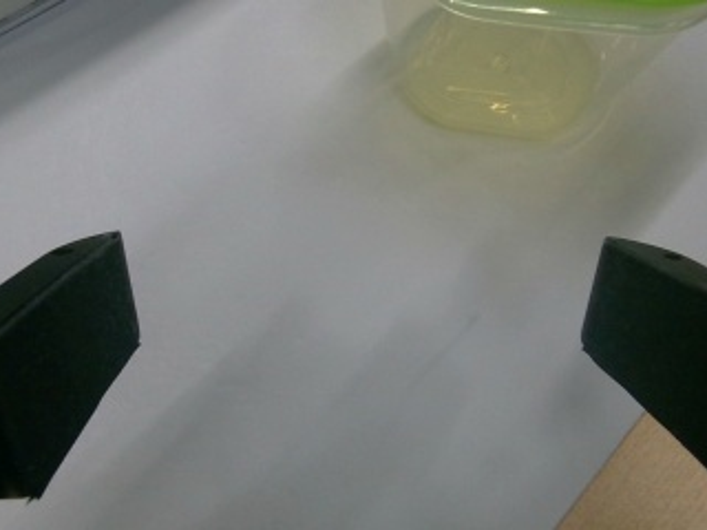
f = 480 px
1. What is the Euclidean distance between the round container near (x=509, y=67) and the bench near (x=699, y=489)? Round it. Tell me briefly.
Looks like 5 inches.
2. At what distance from the camera does the bench near (x=699, y=489) appear? Round it. Answer in a sentence.
The bench near (x=699, y=489) sits about 5 inches away.
3. What's the 3D distance the surface at (x=350, y=73) to the surface at (x=272, y=458)? Round it. Answer in a sentence.
The distance is about 5 inches.
